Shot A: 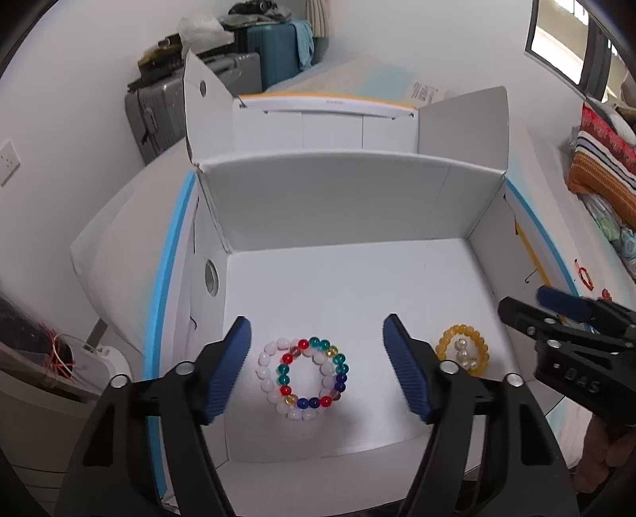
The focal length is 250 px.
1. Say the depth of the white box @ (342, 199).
22.7 centimeters
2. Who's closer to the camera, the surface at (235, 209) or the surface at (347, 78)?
the surface at (235, 209)
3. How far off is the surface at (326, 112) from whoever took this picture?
36.4 centimeters
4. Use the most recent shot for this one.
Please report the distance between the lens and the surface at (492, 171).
20.8 centimeters
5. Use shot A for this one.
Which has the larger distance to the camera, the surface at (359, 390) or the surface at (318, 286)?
the surface at (318, 286)
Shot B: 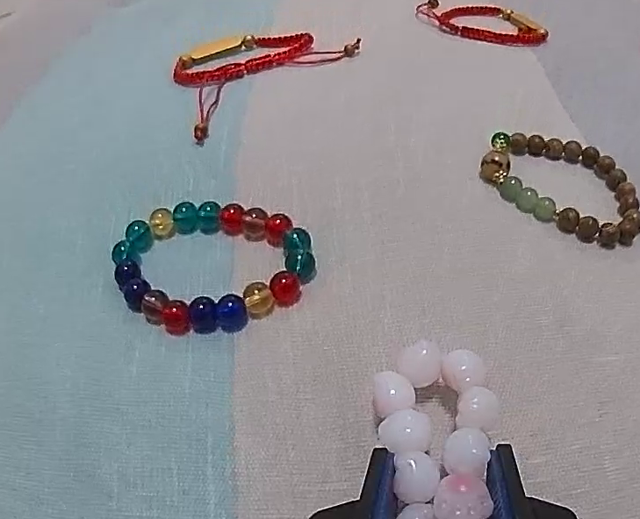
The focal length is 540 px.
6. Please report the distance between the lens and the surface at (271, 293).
16.5 centimeters
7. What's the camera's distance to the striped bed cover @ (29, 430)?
14.5 centimeters
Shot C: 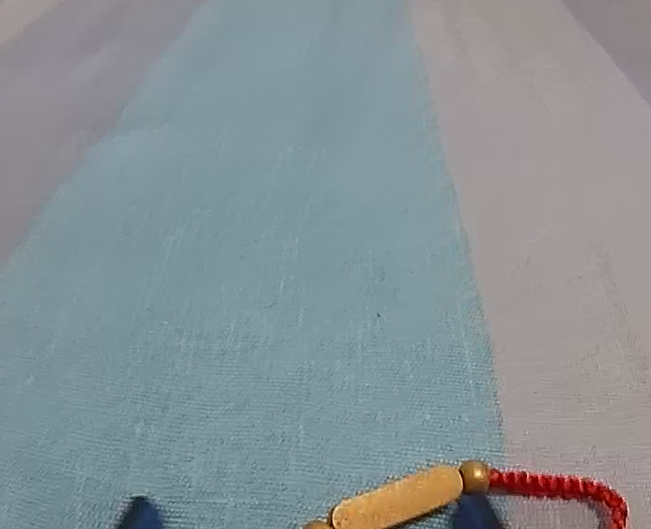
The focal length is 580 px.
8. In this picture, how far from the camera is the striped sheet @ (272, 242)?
17.5 centimeters
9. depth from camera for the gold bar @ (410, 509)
10.5 centimeters
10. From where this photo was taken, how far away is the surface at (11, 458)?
11.4 centimeters
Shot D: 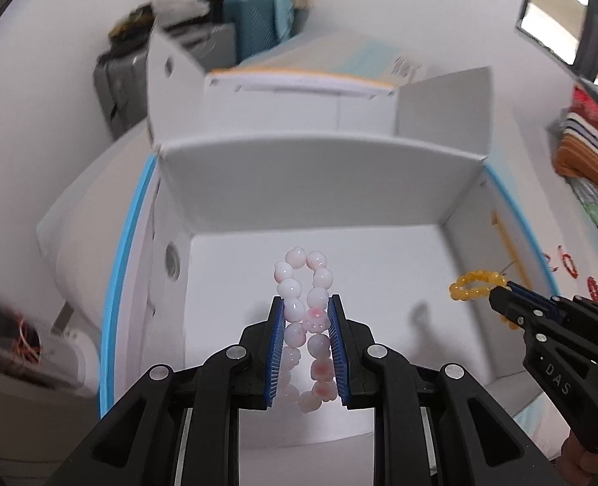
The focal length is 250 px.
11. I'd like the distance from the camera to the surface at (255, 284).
24.6 centimeters
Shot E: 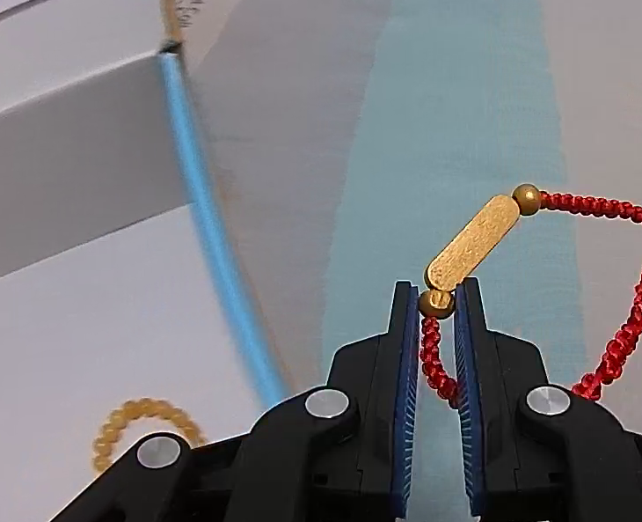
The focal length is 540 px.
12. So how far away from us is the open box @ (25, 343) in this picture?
31.3 centimeters
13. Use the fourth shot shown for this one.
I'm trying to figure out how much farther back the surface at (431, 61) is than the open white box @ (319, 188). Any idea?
58.3 centimeters
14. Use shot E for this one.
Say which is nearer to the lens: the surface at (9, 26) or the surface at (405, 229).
the surface at (405, 229)
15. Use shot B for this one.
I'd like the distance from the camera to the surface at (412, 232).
18.1 centimeters
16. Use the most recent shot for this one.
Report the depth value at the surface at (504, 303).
28.9 centimeters
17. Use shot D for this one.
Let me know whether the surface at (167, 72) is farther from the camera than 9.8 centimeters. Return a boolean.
true
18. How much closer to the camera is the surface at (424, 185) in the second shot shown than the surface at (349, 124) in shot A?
18.2 centimeters
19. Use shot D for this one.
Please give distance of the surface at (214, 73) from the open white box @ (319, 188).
29.1 centimeters
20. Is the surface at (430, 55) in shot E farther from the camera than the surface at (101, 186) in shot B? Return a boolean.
true
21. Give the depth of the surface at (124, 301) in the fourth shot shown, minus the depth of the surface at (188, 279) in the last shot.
-21.0 centimeters
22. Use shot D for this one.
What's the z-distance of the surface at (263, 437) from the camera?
16.6 centimeters
